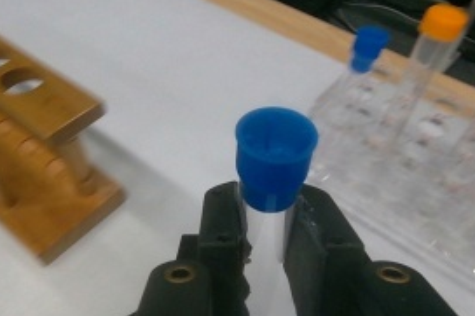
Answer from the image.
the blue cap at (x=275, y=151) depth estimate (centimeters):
7
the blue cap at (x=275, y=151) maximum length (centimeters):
2
